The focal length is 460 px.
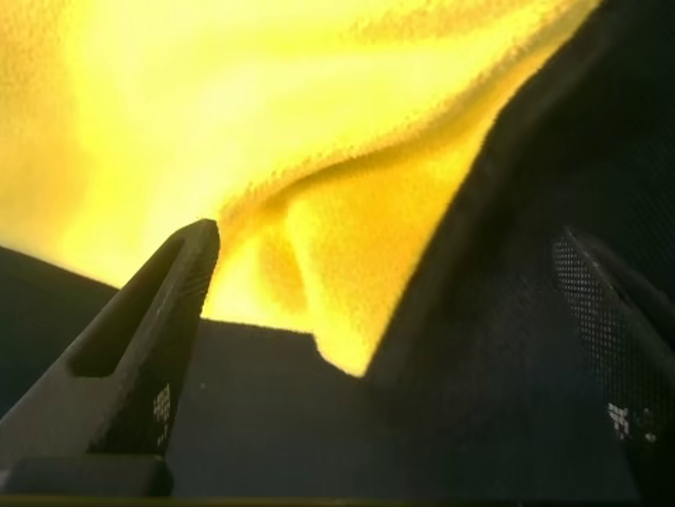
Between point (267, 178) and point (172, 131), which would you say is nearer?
point (267, 178)

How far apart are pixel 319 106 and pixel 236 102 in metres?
0.030

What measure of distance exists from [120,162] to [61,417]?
130mm

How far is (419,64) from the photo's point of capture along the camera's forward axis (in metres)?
0.135

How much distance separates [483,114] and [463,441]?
0.348 feet

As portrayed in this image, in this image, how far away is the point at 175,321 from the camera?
94mm

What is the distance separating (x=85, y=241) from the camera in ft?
0.606

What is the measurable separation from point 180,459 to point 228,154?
0.414 ft

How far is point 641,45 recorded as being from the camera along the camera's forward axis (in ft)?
0.421

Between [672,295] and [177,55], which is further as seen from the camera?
[177,55]

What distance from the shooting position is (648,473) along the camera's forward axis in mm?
81

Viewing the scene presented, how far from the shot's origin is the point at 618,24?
130mm

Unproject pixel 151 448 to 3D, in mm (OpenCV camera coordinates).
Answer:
(-34, 35, 83)

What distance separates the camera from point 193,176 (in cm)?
16.4

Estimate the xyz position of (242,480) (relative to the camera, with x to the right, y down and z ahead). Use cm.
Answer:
(-3.7, 8.9, 17.9)

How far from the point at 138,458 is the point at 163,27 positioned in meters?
0.144

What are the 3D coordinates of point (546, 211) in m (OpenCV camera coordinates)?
(0.065, -0.013, 0.139)

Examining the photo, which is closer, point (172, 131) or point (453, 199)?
point (453, 199)

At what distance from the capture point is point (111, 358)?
0.083 meters

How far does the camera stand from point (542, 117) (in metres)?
0.138

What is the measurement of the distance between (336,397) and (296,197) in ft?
0.238
